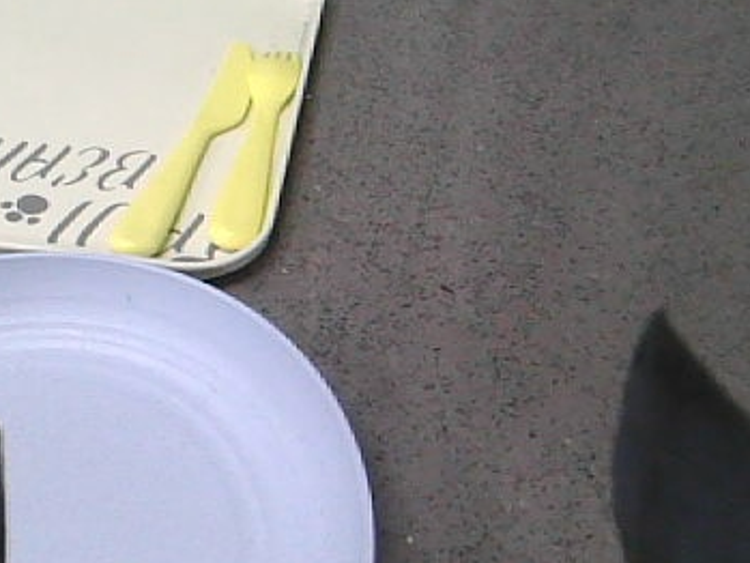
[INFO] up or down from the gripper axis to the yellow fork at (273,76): Down.
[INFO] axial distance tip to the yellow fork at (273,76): 41.0 centimetres.
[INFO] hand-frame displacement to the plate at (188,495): Left 3.4 centimetres; down 15.0 centimetres; forward 18.7 centimetres.
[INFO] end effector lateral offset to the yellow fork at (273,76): Left 0.9 centimetres.
